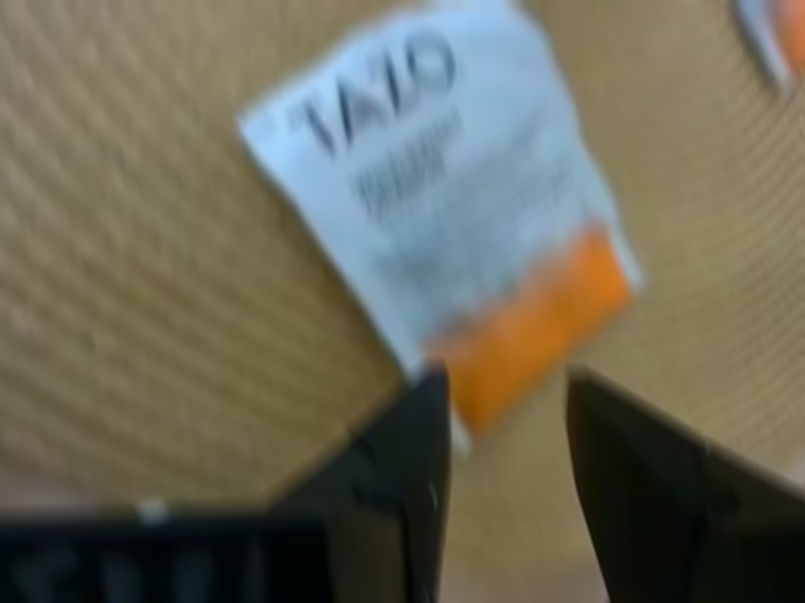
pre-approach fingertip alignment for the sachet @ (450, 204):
Left by 1.3 centimeters, up by 3.2 centimeters.
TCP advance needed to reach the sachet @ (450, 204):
2.6 centimeters.
